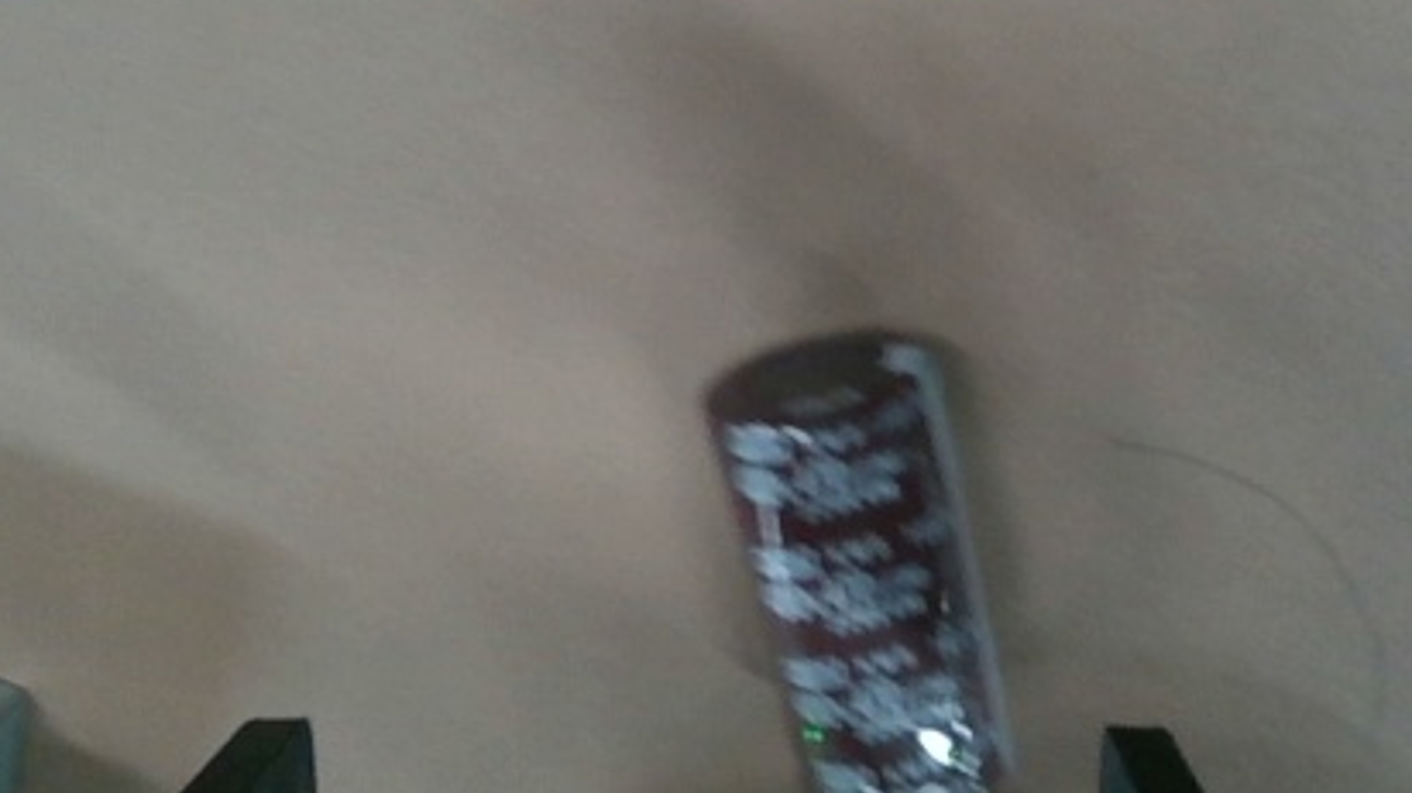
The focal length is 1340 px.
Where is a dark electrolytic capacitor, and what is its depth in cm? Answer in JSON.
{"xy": [860, 581], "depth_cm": 16.7}
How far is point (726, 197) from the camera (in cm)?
17.9
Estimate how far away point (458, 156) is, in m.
0.182
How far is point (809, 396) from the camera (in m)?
0.163
